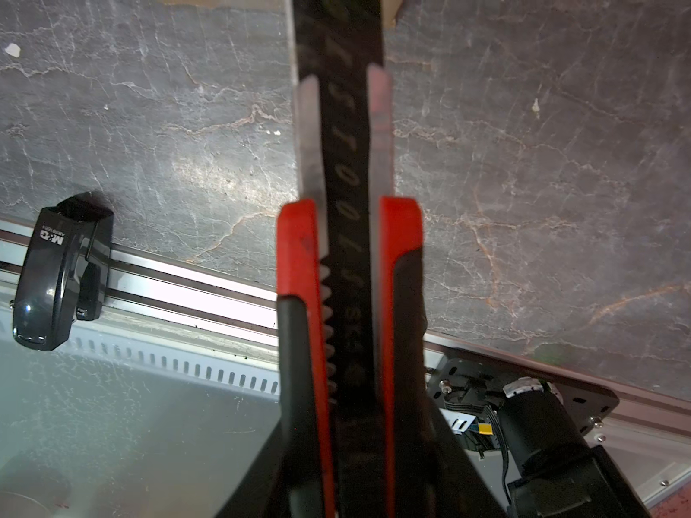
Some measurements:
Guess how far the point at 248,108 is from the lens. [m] 0.189 m
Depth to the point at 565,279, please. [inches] 9.6 in
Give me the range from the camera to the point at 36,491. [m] 0.418 m
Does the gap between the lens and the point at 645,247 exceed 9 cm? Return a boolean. true
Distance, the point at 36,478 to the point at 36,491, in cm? 3.5 cm
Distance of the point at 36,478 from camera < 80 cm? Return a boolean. true
